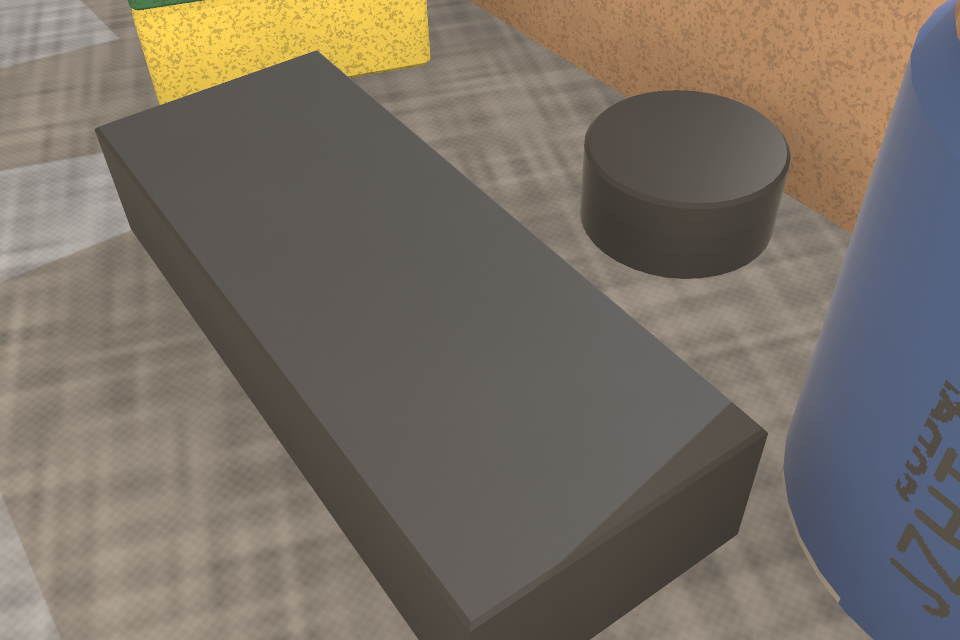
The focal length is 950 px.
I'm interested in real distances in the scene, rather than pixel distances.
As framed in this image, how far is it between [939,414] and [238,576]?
4.91 inches

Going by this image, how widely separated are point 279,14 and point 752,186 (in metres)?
0.15

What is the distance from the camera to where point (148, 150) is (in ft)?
0.73

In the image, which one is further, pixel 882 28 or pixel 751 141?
pixel 751 141

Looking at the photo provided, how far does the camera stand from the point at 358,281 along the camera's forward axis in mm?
189

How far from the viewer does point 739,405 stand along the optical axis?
207mm

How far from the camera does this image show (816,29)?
227 mm

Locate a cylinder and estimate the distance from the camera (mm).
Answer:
[682,183], 224 mm

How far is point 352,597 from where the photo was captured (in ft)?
0.58

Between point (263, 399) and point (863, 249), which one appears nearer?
point (863, 249)

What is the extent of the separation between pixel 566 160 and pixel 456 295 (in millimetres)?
100

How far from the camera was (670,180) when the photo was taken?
22.5 cm

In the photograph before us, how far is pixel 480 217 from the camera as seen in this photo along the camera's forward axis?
0.664 ft

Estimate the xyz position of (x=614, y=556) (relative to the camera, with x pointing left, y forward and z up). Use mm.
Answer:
(-22, 153, -38)

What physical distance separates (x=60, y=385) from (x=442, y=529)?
113 mm

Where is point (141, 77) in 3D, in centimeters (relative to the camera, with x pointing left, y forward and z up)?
(11.0, 31.0, 7.9)

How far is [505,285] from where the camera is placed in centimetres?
18.7

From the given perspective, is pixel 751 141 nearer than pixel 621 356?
No
